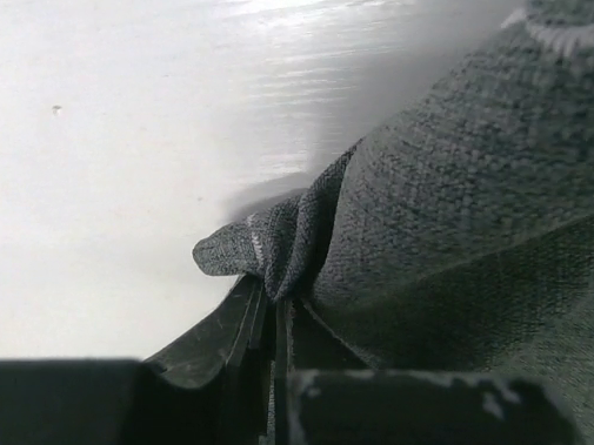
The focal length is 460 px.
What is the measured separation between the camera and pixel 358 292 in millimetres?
119

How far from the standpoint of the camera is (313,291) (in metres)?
0.125

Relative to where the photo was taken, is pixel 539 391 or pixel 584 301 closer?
pixel 539 391

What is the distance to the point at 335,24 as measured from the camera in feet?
0.346

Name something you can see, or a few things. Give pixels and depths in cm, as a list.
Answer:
- table [85,120]: 14.1 cm

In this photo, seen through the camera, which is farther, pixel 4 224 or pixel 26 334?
pixel 26 334

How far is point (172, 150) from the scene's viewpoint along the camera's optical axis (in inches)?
5.41

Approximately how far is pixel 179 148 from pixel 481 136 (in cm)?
8.5

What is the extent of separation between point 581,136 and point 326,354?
0.059 m

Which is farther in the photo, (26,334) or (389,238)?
(26,334)

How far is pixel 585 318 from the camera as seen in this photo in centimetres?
12.5

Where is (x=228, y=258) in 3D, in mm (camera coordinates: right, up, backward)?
(-20, -11, -136)

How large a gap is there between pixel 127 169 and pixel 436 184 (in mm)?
98

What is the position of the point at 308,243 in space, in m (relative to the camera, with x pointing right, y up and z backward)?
(0.003, -0.006, -0.120)

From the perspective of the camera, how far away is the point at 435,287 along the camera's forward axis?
0.130 m

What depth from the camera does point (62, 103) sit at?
0.460 feet

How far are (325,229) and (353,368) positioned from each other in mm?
50

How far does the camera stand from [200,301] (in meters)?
0.169
